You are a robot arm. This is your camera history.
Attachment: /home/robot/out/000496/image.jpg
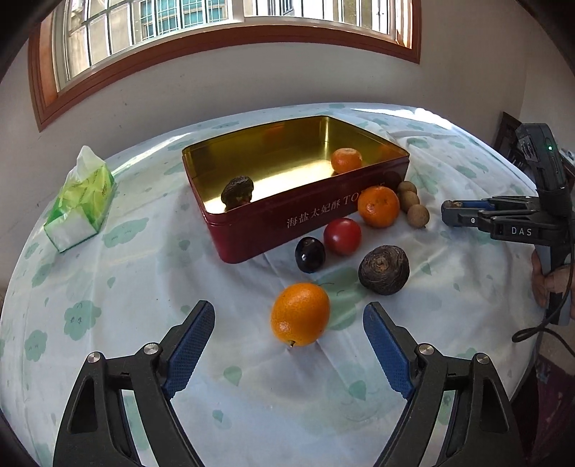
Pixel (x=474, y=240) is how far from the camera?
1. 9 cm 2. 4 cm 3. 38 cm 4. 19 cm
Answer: 4
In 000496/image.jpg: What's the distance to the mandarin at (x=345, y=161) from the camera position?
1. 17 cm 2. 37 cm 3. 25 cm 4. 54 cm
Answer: 3
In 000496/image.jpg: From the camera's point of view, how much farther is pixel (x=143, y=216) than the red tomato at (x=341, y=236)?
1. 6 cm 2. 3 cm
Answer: 1
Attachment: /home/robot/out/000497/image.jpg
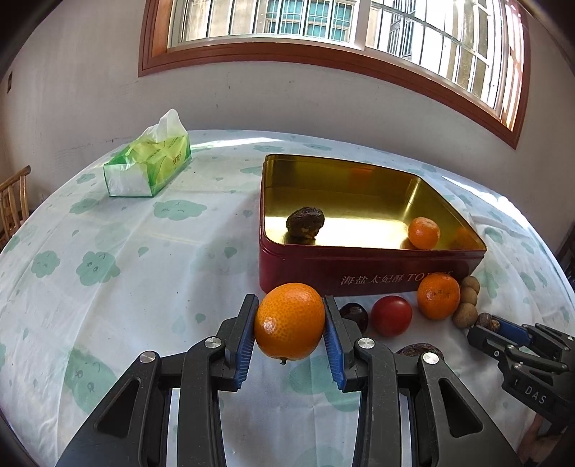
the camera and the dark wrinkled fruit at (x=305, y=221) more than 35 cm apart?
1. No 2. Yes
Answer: 1
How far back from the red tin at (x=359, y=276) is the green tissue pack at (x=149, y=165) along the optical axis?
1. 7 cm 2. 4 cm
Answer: 1
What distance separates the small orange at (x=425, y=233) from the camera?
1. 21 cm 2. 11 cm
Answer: 1
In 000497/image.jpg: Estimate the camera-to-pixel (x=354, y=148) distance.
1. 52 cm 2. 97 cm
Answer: 1
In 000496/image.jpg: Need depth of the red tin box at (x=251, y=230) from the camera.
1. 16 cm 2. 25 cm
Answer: 1
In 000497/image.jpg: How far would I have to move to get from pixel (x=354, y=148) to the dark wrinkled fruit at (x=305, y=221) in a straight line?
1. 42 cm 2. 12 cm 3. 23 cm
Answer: 1
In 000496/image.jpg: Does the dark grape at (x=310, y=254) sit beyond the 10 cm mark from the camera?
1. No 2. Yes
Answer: 2
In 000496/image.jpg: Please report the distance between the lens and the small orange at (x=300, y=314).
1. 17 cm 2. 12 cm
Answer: 2
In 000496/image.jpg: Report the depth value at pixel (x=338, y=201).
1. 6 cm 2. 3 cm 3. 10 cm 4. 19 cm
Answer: 4
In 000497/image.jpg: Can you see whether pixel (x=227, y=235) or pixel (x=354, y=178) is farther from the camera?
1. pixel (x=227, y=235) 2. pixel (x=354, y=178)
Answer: 2
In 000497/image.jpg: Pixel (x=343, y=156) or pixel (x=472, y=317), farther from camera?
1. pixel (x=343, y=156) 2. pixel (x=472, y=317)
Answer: 1
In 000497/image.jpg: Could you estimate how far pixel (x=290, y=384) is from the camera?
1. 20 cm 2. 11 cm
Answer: 2
